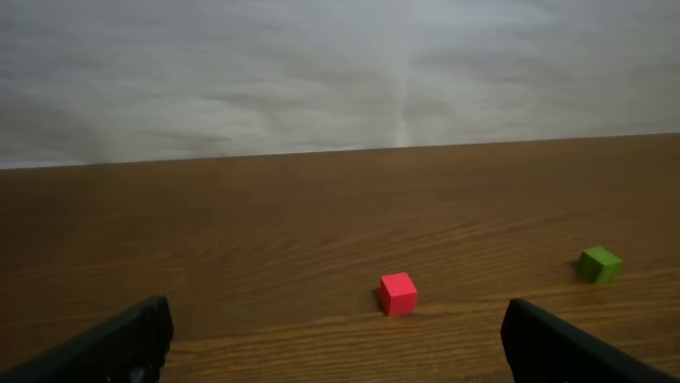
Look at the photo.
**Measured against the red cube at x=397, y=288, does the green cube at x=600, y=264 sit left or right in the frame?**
Right.

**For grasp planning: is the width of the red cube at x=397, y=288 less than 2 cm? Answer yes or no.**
No.

